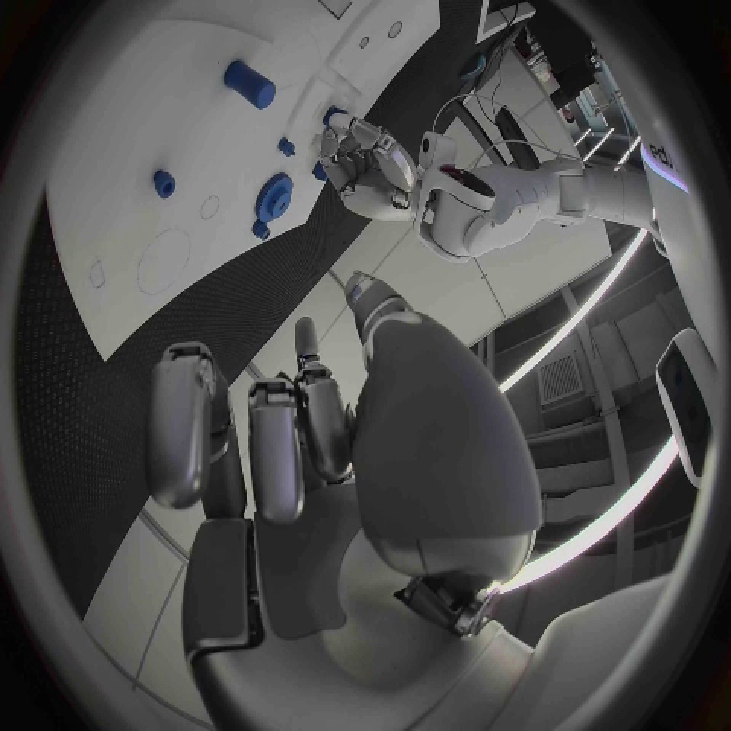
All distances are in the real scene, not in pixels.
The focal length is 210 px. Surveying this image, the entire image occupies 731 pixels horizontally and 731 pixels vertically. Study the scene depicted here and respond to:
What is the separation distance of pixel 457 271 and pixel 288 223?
53.61 inches

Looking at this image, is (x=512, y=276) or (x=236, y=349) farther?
(x=512, y=276)

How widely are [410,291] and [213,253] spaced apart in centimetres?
149.1

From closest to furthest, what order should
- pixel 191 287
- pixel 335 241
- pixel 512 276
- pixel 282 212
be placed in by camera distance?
pixel 191 287 → pixel 282 212 → pixel 335 241 → pixel 512 276

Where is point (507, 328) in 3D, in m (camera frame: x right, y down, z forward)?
(2.024, -0.405, 2.381)

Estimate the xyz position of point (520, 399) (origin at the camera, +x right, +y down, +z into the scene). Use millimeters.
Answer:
(2111, 368, 2224)

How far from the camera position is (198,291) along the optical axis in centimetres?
23.4

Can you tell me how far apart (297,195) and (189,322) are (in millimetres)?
246

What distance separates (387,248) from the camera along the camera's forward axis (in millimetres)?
1503

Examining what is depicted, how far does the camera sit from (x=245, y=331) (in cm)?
56.0

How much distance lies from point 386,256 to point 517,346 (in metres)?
2.13

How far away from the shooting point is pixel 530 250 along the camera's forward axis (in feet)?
3.59

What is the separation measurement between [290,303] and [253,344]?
8.92 inches

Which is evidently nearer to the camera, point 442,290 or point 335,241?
point 335,241

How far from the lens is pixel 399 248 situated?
147.3cm

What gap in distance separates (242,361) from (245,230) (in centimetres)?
60.7

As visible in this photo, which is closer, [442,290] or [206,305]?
[206,305]

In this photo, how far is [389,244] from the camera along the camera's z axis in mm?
1489

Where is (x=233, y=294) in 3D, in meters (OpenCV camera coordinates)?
(-0.247, -0.110, 0.349)

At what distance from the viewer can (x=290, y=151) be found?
0.590 feet

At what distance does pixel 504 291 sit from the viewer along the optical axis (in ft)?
4.18

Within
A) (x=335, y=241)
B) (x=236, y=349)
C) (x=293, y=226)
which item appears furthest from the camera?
(x=335, y=241)

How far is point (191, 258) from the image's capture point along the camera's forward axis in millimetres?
176
